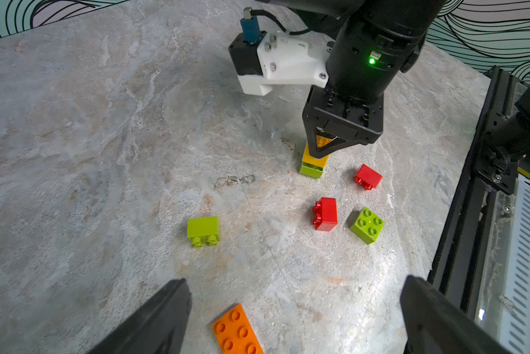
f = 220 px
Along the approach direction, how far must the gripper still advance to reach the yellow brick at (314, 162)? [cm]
That'd be 21.6 cm.
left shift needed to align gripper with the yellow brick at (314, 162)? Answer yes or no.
No
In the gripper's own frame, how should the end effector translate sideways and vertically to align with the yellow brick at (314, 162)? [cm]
The gripper should go 2.8 cm right and 5.6 cm down.
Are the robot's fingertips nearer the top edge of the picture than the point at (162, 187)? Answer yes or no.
No.
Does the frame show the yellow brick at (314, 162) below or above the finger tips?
In the frame, the yellow brick at (314, 162) is above the finger tips.
